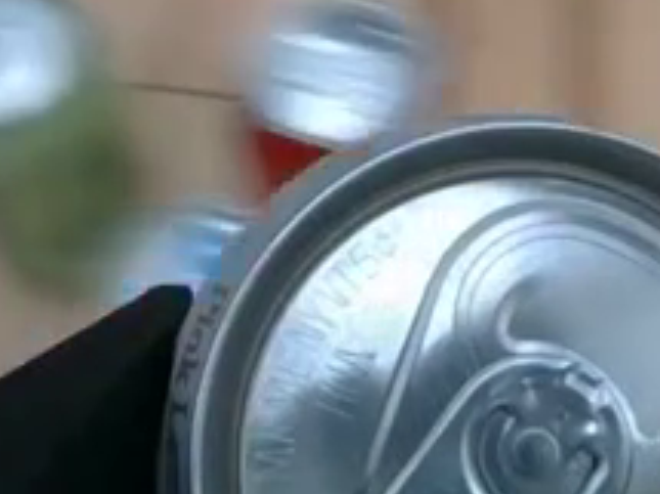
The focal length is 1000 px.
the depth at point (455, 164), in inches? Just the number.
3.4
Point (207, 317) — depth, in inches? Just the number.
3.4
Find the depth of point (477, 1). Report lengths in inches. Just the number.
19.3
Is the camera closer to point (158, 179) than to point (590, 222)?
No.
